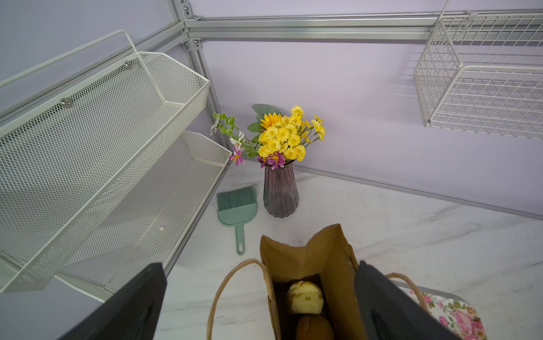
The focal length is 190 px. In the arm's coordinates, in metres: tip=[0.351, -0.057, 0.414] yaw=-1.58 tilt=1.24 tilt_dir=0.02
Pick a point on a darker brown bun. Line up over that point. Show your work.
Darker brown bun: pixel (315, 327)
Spot straight below the gripper: (279, 323)
Error right in the image: about 0.057 m
Error up in the image: about 0.013 m, after correcting for the viewing angle (in raw pixels, the point is below the landing spot)
Image right, in the arm's axes = (cos(yaw), sin(yaw)) = (cos(-1.58), sin(-1.58)) = (-0.009, -1.000)
Image up, in the arm's axes = (-sin(yaw), cos(yaw)) = (1.000, -0.009)
Move = error right * image right + error up * image up = 0.057 * (-0.009, -1.000) + 0.013 * (1.000, -0.009) = (0.012, -0.057) m
New position = tip + move = (0.351, -0.057) + (0.012, -0.057) = (0.363, -0.114) m
Length of the move = sqrt(0.012^2 + (-0.057)^2) = 0.058 m
Lined up to begin with (within 0.02 m)? 0.058 >= 0.02, so no
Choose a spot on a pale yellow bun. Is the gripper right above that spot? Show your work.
Pale yellow bun: pixel (306, 297)
Spot straight below the gripper: (279, 323)
Error right in the image: about 0.045 m
Error up in the image: about 0.052 m
Image right, in the arm's axes = (cos(yaw), sin(yaw)) = (cos(-1.58), sin(-1.58)) = (-0.009, -1.000)
Image up, in the arm's axes = (-sin(yaw), cos(yaw)) = (1.000, -0.009)
Move = error right * image right + error up * image up = 0.045 * (-0.009, -1.000) + 0.052 * (1.000, -0.009) = (0.052, -0.045) m
New position = tip + move = (0.351, -0.057) + (0.052, -0.045) = (0.403, -0.102) m
Length of the move = sqrt(0.052^2 + (-0.045)^2) = 0.069 m
Lined up (within 0.02 m)? 0.069 >= 0.02, so no
